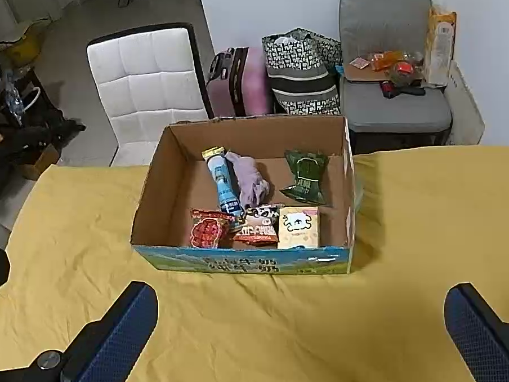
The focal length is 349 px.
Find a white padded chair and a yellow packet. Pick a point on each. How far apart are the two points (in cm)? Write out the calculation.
White padded chair: at (148, 85), depth ≈ 99.1 cm
Yellow packet: at (300, 229), depth ≈ 52.2 cm
Offset across the image ≈ 60.9 cm
Depth offset = 99.1 − 52.2 = 46.9 cm
Straight-line distance = √(offset across the image² + depth offset²) = √(60.9² + 46.9²) = 76.9 cm
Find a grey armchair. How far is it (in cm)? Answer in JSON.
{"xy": [385, 17], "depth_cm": 117.8}
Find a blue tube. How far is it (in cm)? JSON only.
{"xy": [224, 181], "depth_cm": 60.6}
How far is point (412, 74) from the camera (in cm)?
119.8
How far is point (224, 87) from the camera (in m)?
1.231
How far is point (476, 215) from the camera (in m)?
0.543
